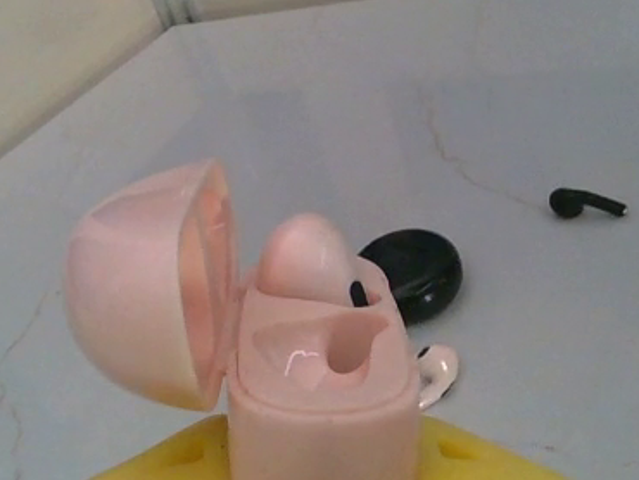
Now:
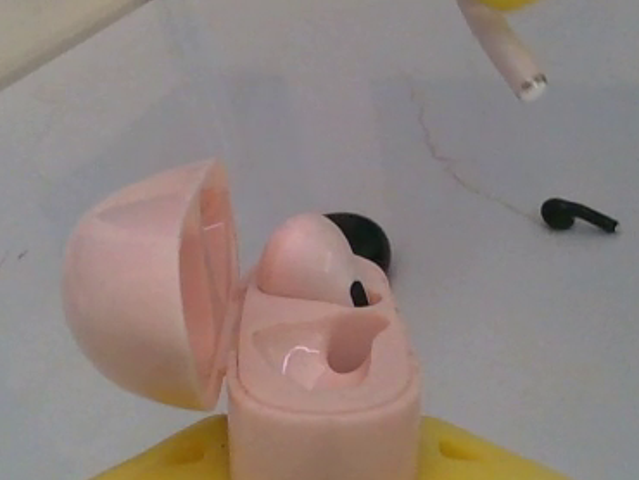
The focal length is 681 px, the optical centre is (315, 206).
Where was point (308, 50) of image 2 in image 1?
[317, 66]
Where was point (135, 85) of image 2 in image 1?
[155, 117]
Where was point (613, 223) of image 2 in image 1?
[622, 207]
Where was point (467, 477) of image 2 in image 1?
on the gripper
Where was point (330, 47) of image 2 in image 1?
[338, 60]
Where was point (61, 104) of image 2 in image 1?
[86, 143]
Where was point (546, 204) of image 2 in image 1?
[554, 194]
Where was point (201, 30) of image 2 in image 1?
[213, 57]
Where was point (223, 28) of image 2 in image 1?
[235, 53]
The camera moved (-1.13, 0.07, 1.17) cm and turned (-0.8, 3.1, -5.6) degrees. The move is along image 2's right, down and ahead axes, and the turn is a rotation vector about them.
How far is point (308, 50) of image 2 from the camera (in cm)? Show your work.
Same point in image 1: (317, 66)
Lens distortion: small
With the camera's turn undone = (317, 66) rotated by (0.8, -3.1, 5.6) degrees = (294, 55)
Disparity in x = 294 - 308 = -14 px
Pixels from centre = 294 - 315 = -21 px
Depth = (focal length · move right - pixels from centre · move ahead) / disparity = (681 · (-1.13) - (-21) · 1.17) / (-14) = (-769.53 - (-24.57)) / (-14) = -744.96 / (-14) = 53.2 cm
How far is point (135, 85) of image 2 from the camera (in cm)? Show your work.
Same point in image 1: (155, 117)
Lens distortion: small
With the camera's turn undone = (155, 117) rotated by (0.8, -3.1, 5.6) degrees = (125, 89)
Disparity in x = 125 - 135 = -10 px
Pixels from centre = 125 - 315 = -190 px
Depth = (focal length · move right - pixels from centre · move ahead) / disparity = (681 · (-1.13) - (-190) · 1.17) / (-10) = (-769.53 - (-222.3)) / (-10) = -547.23 / (-10) = 54.7 cm
